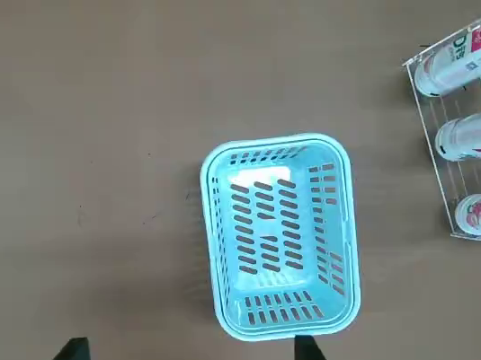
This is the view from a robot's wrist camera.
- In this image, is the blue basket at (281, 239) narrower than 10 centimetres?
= no
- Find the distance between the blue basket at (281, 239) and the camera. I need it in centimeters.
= 61.6
